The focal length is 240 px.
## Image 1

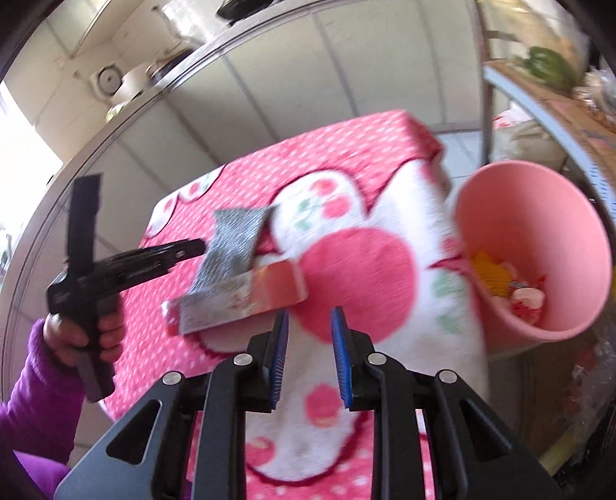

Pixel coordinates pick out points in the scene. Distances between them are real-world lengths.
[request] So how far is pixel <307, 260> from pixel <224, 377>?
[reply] Pixel <307, 260> and pixel <224, 377> are 15.6cm apart.
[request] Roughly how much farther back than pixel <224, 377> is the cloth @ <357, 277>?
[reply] Relative to the camera, the cloth @ <357, 277> is deeper than pixel <224, 377> by 11.9cm.
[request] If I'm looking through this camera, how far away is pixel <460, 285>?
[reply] The distance between the lens and pixel <460, 285> is 13.8cm.
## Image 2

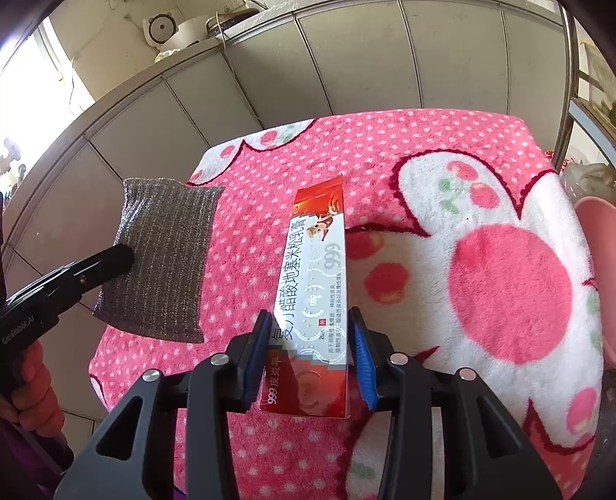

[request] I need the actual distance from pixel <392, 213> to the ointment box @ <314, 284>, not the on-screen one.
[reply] As the crow flies, pixel <392, 213> to the ointment box @ <314, 284> is 10.6cm.
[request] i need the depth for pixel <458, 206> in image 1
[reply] The camera depth at pixel <458, 206> in image 1 is 20.9cm.
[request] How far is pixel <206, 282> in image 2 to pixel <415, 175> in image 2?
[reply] As the crow flies, pixel <206, 282> in image 2 to pixel <415, 175> in image 2 is 22.6cm.
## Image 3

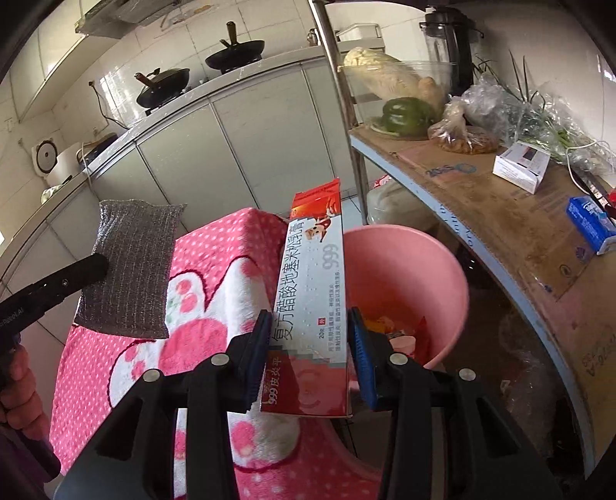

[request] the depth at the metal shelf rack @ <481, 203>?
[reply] Relative to the camera, the metal shelf rack @ <481, 203> sits at a depth of 20.8cm.
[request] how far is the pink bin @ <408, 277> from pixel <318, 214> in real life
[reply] Going straight from pixel <318, 214> to the pink bin @ <408, 277> covers 25.6cm.
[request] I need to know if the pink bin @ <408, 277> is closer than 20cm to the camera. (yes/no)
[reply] no
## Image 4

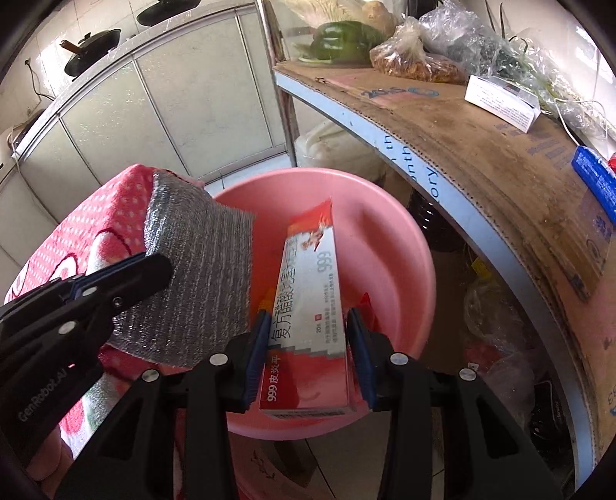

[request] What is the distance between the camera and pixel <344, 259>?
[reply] The distance between the camera and pixel <344, 259> comes out to 29.0cm.
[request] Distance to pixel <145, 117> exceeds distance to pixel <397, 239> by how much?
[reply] The camera's distance to pixel <145, 117> is greater than its distance to pixel <397, 239> by 44.4cm.
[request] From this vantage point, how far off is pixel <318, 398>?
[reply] Pixel <318, 398> sits 8.3cm from the camera.
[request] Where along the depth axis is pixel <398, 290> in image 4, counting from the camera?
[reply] The range from the camera to pixel <398, 290> in image 4 is 20.8cm.
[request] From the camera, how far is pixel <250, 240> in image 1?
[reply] Pixel <250, 240> in image 1 sits 25.2cm from the camera.
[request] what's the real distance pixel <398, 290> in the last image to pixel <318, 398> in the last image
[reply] Taking depth into account, pixel <398, 290> in the last image and pixel <318, 398> in the last image are 15.0cm apart.
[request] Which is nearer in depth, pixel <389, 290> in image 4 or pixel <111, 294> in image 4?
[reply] Between pixel <389, 290> in image 4 and pixel <111, 294> in image 4, the one closer to the camera is pixel <111, 294> in image 4.
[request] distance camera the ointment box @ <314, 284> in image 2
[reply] Along the camera's viewing axis, the ointment box @ <314, 284> in image 2 is 12.1cm out.
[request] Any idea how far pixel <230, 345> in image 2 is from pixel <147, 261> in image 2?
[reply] The segment joining pixel <230, 345> in image 2 and pixel <147, 261> in image 2 has a length of 8.7cm.
